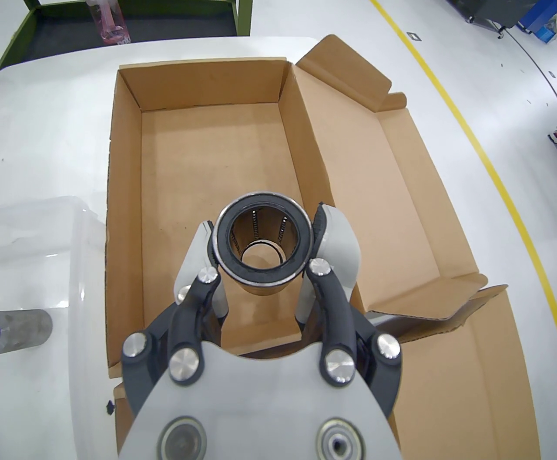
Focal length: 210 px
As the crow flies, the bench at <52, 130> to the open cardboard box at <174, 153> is 18.4 cm.
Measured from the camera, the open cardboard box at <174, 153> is 27.8 cm away.
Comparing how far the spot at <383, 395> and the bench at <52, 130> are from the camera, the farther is the bench at <52, 130>.
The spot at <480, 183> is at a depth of 121.0 cm.
